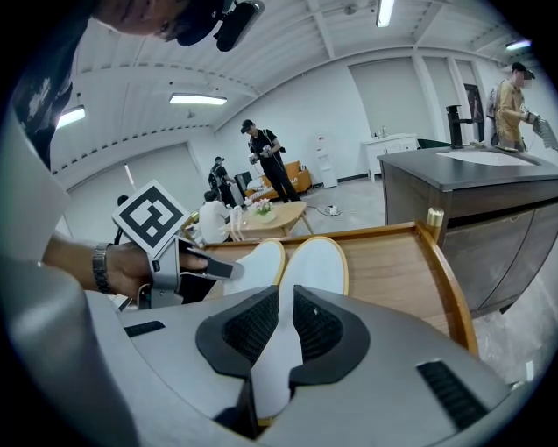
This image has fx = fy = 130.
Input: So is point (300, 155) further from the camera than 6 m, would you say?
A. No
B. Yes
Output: A
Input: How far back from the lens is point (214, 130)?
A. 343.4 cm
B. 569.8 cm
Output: A
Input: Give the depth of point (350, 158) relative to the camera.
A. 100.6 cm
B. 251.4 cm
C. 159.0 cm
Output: B
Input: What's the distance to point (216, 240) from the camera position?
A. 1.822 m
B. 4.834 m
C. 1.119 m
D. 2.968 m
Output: A
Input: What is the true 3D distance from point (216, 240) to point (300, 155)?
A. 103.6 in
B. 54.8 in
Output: A
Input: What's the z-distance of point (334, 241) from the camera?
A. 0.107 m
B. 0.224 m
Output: B
